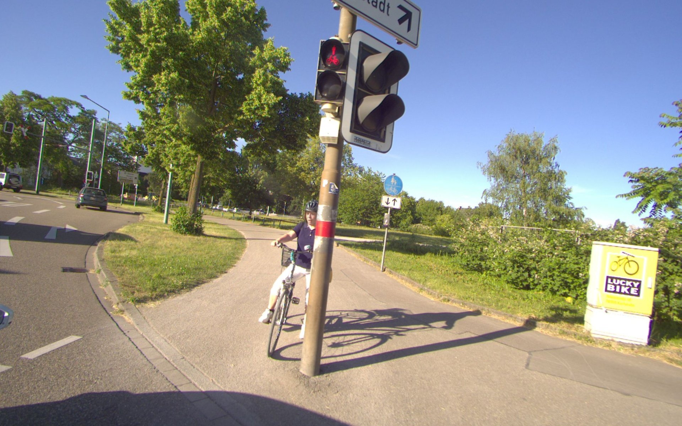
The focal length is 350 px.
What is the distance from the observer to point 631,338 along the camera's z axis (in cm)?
533

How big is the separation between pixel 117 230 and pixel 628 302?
47.5 ft

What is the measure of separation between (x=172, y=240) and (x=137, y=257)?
471cm

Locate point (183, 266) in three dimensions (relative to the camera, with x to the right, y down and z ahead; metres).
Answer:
(-3.46, 0.91, 7.60)

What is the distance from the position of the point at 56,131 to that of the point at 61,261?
181 feet

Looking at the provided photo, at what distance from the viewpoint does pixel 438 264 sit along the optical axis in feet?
48.9

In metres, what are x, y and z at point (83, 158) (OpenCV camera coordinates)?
(-43.46, -10.37, 58.81)

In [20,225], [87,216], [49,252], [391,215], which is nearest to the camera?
[49,252]

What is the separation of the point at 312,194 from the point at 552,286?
66.6ft

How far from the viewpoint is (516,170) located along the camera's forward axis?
109 ft

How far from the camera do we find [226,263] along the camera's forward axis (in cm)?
889

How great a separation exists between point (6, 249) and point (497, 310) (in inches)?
401

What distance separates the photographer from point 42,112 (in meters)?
47.8

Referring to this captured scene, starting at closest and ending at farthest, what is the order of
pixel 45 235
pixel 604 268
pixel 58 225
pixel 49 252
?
pixel 604 268
pixel 49 252
pixel 45 235
pixel 58 225

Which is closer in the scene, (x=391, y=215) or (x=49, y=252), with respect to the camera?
(x=49, y=252)

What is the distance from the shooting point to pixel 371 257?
13.2 meters

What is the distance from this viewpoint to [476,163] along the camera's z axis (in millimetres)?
33260

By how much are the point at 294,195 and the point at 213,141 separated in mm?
14922

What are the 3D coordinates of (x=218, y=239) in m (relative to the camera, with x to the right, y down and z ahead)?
(-5.06, 0.66, 14.35)

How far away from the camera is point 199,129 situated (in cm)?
1169

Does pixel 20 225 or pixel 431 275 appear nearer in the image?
pixel 431 275

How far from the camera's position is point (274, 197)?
36147mm

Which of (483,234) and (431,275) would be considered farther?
(483,234)
